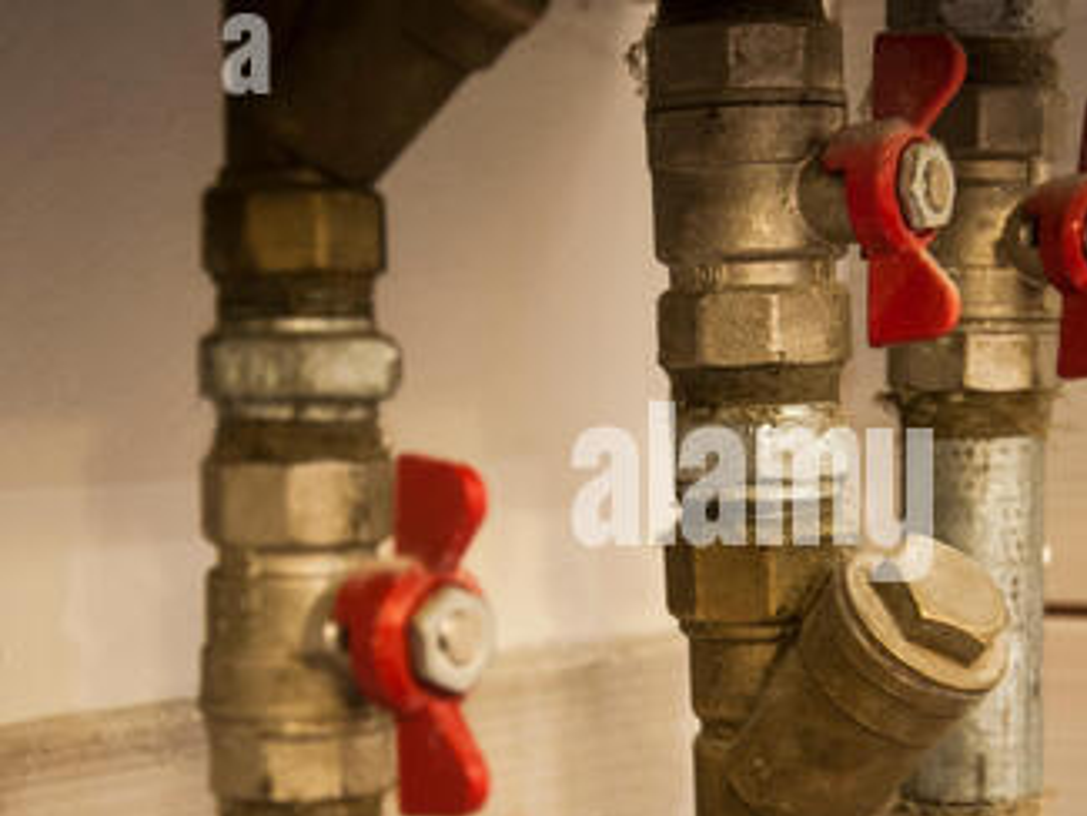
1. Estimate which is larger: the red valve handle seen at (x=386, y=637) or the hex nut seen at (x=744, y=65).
The red valve handle.
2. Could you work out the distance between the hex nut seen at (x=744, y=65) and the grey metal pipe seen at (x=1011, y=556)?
4.1 inches.
